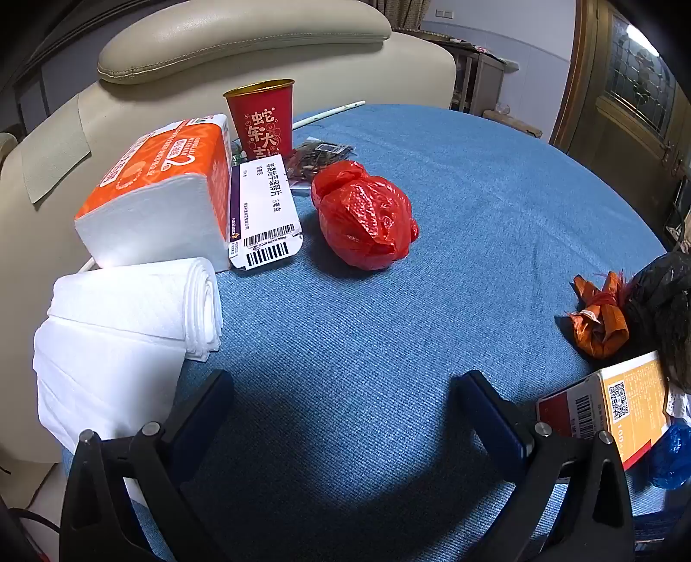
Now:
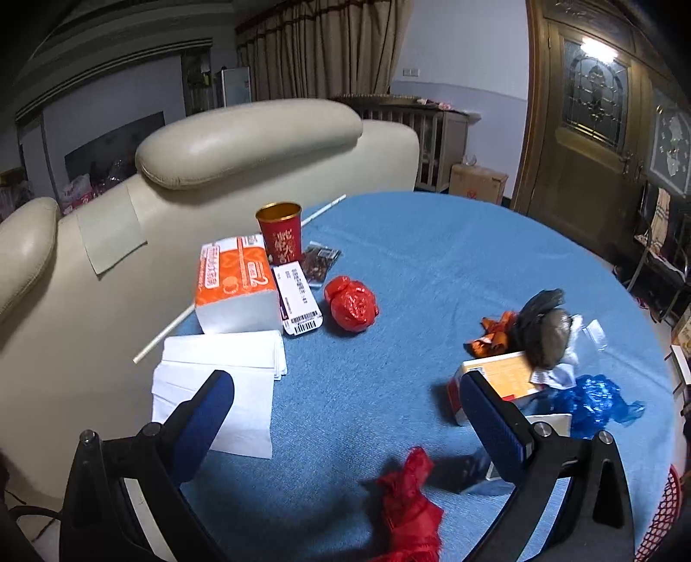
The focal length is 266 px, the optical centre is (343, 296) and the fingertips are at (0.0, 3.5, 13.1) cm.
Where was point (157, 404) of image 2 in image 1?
[41, 390]
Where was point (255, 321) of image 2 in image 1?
[173, 242]
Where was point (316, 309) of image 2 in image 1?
[294, 222]
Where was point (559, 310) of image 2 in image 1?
out of view
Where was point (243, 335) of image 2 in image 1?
[144, 267]
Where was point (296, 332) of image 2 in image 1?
[249, 264]
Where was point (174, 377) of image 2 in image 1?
[51, 347]
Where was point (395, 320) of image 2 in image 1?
[443, 256]
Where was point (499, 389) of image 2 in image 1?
[638, 430]
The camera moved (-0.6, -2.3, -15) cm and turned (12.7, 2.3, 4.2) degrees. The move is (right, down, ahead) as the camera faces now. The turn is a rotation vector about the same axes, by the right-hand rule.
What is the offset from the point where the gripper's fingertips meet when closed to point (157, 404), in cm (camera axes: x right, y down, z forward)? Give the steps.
In image 1: (41, 390)
Lens distortion: too large to triangulate
Depth by eye ≈ 19.8 cm
Right of the camera ≈ -18.3 cm
Down from the camera ≈ 10.6 cm
From the fingertips = (right, down, depth) − fingertips = (-18.3, 10.6, 19.8) − (0.0, 3.5, 13.1) = (-18.3, 7.1, 6.7) cm
Is that point where the fingertips would close? no
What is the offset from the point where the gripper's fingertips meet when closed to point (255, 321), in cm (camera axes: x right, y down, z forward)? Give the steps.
In image 1: (173, 242)
Lens distortion: too large to triangulate
Depth by eye ≈ 26.7 cm
Right of the camera ≈ -9.2 cm
Down from the camera ≈ 2.7 cm
From the fingertips = (right, down, depth) − fingertips = (-9.2, 2.7, 26.7) − (0.0, 3.5, 13.1) = (-9.2, -0.8, 13.6) cm
Is that point where the fingertips would close? no
